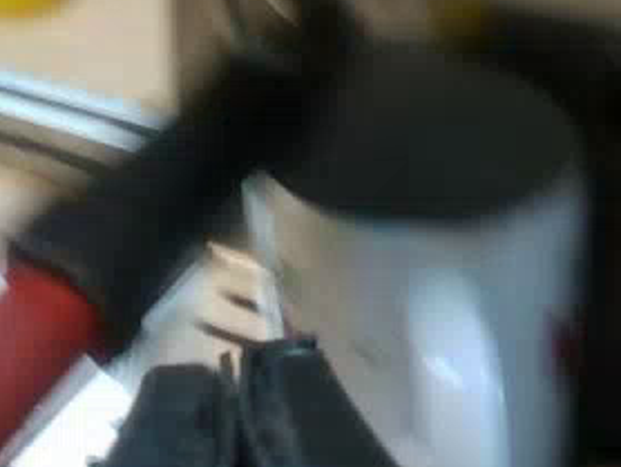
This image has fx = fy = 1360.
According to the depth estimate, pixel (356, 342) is 322 mm from the camera.
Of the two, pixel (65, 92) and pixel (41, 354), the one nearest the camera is pixel (41, 354).
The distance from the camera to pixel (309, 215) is 307 mm.
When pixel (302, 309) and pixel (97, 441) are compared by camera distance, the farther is pixel (97, 441).
